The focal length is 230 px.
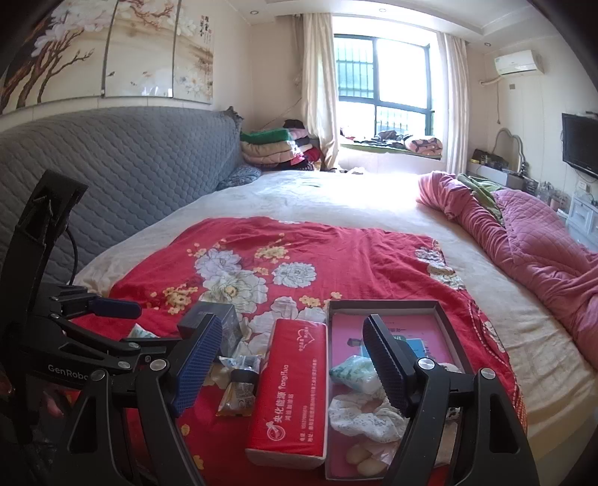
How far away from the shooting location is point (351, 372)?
0.254 m

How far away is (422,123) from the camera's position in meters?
2.843

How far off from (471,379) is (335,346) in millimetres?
300

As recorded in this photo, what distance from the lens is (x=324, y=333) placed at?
282 mm

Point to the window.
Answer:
(385,89)

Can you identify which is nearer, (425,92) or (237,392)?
(237,392)

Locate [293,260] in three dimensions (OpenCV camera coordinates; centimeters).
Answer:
(-0.2, 1.0, 60.7)

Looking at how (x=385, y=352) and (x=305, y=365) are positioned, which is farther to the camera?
(x=305, y=365)

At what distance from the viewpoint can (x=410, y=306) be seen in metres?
0.395

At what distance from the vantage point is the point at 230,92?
6.207ft

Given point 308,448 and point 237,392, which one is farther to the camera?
point 237,392

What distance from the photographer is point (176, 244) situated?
665 millimetres

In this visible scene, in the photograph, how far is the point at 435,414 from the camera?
4.9 cm

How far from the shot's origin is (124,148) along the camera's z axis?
694 millimetres

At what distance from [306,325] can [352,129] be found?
11.749ft

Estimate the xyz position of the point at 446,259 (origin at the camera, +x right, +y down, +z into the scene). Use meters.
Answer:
(0.459, 0.009, 0.592)

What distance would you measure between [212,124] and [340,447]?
181.0 centimetres

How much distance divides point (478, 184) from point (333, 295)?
43.17 inches
